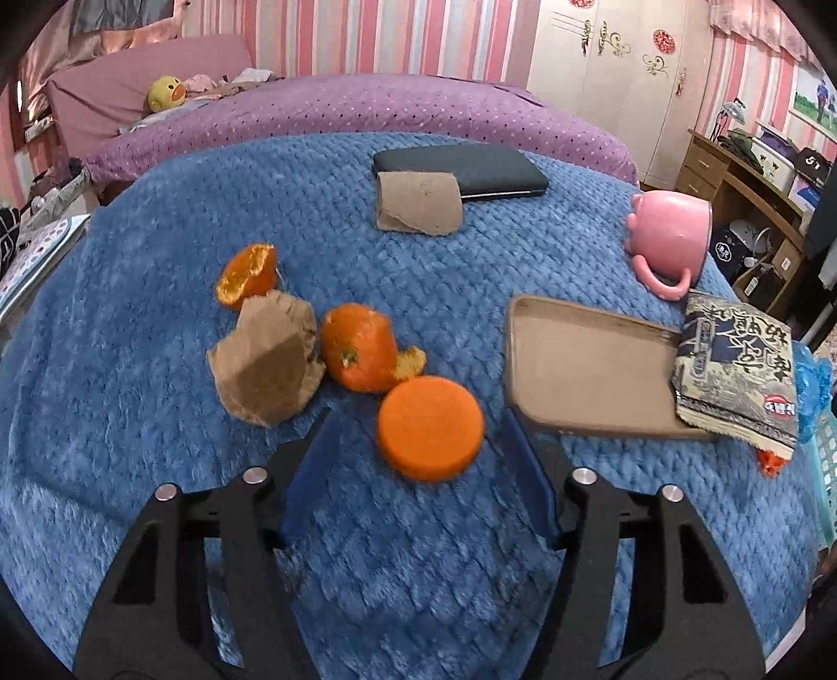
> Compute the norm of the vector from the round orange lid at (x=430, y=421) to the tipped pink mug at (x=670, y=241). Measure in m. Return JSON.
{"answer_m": 0.229}
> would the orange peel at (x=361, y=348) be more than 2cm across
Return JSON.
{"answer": true}
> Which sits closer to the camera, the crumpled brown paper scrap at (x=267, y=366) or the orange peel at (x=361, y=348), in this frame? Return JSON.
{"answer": "crumpled brown paper scrap"}
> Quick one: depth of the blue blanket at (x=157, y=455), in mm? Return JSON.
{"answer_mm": 96}
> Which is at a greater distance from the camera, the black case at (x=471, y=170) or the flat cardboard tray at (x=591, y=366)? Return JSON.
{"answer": "black case"}
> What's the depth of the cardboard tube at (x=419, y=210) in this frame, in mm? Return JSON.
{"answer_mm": 202}
